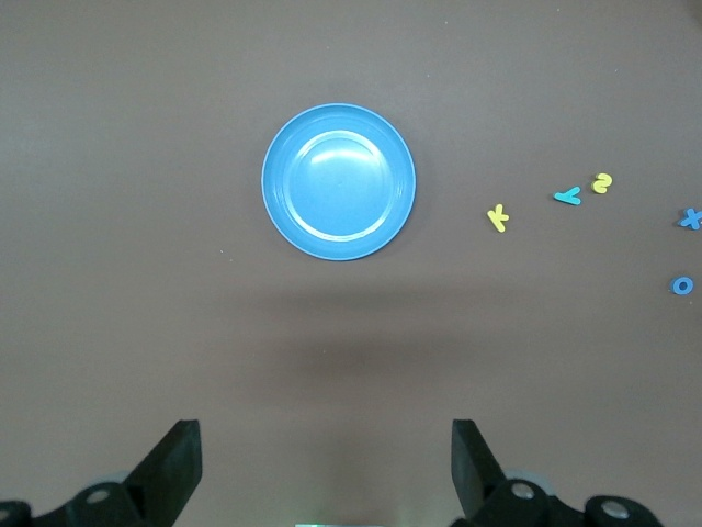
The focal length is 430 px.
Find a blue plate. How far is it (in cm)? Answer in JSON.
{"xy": [337, 180], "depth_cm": 56.0}
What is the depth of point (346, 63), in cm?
53.9
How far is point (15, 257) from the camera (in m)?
0.609
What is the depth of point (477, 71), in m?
0.533
